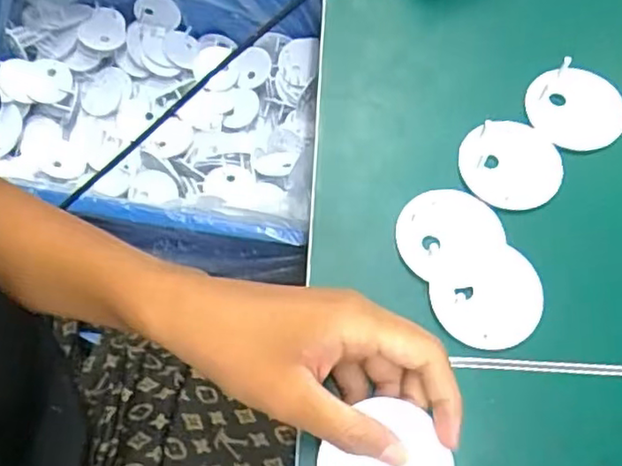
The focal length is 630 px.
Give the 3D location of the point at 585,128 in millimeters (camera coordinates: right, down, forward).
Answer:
(175, -67, 404)

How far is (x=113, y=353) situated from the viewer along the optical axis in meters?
0.482

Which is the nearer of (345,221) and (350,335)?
(350,335)

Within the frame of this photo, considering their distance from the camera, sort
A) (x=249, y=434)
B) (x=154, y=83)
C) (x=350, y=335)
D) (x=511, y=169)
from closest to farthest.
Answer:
(x=350, y=335) → (x=511, y=169) → (x=249, y=434) → (x=154, y=83)

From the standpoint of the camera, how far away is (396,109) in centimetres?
42.0

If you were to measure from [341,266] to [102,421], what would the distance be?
0.696 ft

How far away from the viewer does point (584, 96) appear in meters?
0.411

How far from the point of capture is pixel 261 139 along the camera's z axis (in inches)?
32.69

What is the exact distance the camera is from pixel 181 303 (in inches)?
12.03

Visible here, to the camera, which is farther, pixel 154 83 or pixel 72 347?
pixel 154 83

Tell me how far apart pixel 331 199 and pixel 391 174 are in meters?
0.041

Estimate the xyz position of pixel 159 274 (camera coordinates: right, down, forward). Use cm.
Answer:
(-7.8, 2.1, 32.4)

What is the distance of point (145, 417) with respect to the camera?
1.510 feet

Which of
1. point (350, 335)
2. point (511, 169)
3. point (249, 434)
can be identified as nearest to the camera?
point (350, 335)

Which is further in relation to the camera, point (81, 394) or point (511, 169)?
point (81, 394)

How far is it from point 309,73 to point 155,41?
0.217m

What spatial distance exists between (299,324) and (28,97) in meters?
0.686

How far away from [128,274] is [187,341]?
0.163ft

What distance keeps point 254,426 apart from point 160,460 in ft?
0.227

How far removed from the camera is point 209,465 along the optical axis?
44.3cm

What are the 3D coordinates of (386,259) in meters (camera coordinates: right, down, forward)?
(0.045, 0.016, 0.379)

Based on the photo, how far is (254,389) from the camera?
0.291m

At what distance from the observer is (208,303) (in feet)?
0.994
